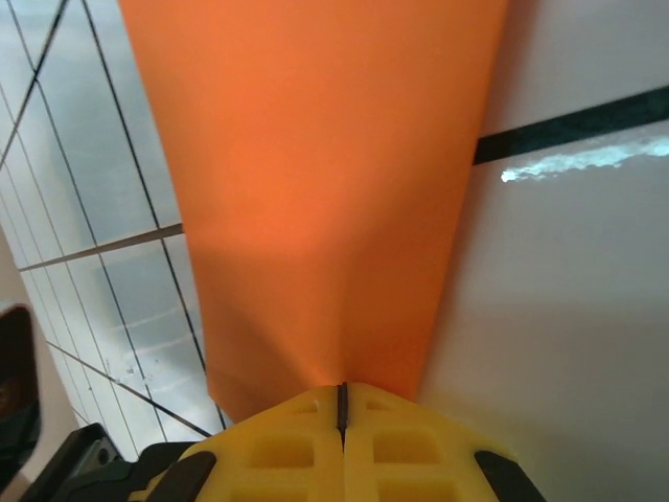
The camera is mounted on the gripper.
[INFO] point (333, 427) depth value (inches): 2.8
[INFO] point (399, 244) depth value (inches): 3.2
[INFO] point (168, 118) depth value (inches): 5.0
[INFO] point (316, 388) depth value (inches): 3.4
[INFO] point (564, 286) depth value (inches): 2.5
